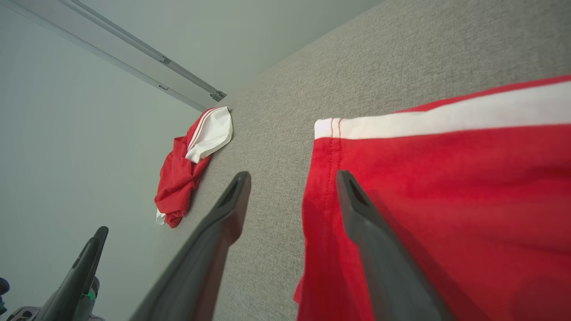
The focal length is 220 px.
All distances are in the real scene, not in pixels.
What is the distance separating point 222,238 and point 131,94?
1026mm

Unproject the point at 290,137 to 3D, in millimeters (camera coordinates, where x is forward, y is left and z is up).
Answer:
(255, -6, 26)

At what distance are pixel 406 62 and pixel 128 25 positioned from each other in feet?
3.353

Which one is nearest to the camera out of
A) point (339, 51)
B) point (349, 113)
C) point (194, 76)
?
point (349, 113)

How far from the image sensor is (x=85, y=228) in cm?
75.7

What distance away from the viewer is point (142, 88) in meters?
0.886

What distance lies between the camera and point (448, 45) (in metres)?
0.159

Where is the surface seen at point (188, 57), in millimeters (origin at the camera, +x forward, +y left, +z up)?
(896, 399, 421)

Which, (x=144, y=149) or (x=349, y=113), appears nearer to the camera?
(x=349, y=113)

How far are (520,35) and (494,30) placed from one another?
0.017 metres

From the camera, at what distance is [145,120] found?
0.890 meters

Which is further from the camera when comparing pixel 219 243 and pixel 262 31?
pixel 262 31

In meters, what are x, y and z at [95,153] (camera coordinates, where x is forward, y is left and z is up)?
(0.784, 0.693, 0.021)

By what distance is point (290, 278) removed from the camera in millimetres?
184

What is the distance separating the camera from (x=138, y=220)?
86.6 cm

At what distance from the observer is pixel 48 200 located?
69.7cm

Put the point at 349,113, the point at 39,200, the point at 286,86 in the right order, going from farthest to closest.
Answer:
the point at 39,200 → the point at 286,86 → the point at 349,113

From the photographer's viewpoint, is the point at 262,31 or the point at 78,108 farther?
the point at 78,108

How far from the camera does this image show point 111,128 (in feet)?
2.679

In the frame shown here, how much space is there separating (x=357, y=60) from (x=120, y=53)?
1.006 metres

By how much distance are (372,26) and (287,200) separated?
0.209 m

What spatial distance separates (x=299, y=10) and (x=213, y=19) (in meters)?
0.288

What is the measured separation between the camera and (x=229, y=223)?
0.262ft
